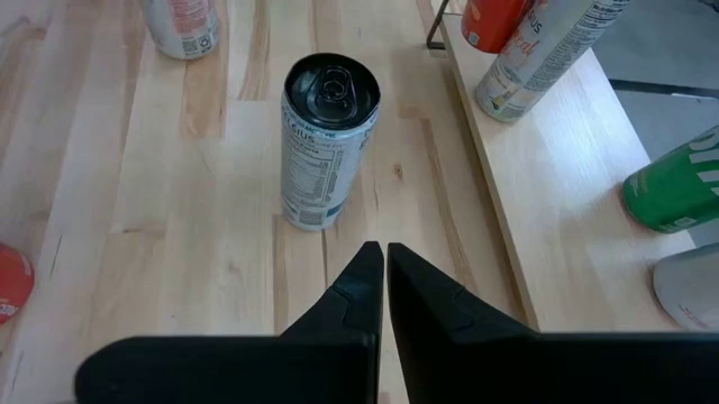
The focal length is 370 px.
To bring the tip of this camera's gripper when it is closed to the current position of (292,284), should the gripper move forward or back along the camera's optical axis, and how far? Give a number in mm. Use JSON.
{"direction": "forward", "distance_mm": 199}

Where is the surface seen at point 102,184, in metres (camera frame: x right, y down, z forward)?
(-0.222, -0.013, 0.314)

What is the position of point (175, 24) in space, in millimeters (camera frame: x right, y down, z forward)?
(-173, -166, 343)

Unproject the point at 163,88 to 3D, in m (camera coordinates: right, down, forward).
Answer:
(-0.197, -0.113, 0.367)

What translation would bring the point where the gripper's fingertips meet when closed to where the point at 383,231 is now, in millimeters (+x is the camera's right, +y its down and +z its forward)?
(13, 12, 236)

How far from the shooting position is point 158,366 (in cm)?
3.4

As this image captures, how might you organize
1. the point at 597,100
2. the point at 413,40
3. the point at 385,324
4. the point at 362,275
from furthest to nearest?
the point at 413,40
the point at 597,100
the point at 385,324
the point at 362,275

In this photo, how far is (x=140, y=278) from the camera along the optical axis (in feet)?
0.944

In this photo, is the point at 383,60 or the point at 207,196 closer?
the point at 207,196

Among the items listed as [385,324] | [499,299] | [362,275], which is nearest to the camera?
[362,275]

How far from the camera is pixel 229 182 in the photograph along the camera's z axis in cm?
33.7

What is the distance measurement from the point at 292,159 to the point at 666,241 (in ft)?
1.165

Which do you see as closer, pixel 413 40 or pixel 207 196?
pixel 207 196

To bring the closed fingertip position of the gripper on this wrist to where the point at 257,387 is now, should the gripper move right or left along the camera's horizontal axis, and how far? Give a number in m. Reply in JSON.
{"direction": "left", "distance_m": 0.020}

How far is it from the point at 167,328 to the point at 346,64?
23.4 cm

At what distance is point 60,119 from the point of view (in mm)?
332

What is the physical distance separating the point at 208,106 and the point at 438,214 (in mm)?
256

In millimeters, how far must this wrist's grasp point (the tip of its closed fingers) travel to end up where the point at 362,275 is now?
30

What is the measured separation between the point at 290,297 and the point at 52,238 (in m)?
0.195

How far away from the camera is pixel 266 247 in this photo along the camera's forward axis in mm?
318

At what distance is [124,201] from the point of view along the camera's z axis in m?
0.311

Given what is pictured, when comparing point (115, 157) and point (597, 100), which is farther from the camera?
point (597, 100)

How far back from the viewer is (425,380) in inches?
2.77

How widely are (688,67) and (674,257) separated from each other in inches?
96.15

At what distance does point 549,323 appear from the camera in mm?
289

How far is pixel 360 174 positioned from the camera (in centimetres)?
36.7

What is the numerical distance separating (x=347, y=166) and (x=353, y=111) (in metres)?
0.043
